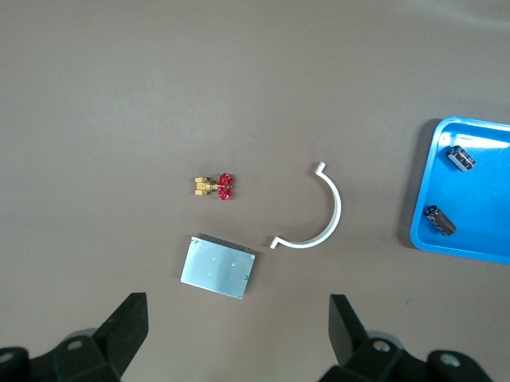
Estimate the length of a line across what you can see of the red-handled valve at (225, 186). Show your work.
Actual span ≈ 5.0 cm
Opposite edges: (225, 173), (225, 199)
Span in the image = 199 - 173 = 26 px
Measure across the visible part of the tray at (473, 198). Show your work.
Actual span ≈ 26.2 cm
Opposite edges: (458, 255), (480, 120)
Span in the image = sqrt((480 - 458)^2 + (255 - 120)^2) = 137 px
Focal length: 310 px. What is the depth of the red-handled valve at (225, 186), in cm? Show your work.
Distance from the camera = focal length * actual span / span in the image = 310 * 5.0 / 26 = 59.6 cm
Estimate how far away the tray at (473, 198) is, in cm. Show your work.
Distance from the camera = focal length * actual span / span in the image = 310 * 26.2 / 137 = 59.3 cm
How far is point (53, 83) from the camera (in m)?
0.606
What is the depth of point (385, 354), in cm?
10.0
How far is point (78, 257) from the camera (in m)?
0.658
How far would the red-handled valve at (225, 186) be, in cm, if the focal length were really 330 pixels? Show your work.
Distance from the camera = focal length * actual span / span in the image = 330 * 5.0 / 26 = 63.5 cm
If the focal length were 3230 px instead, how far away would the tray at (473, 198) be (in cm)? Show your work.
Distance from the camera = focal length * actual span / span in the image = 3230 * 26.2 / 137 = 617.7 cm
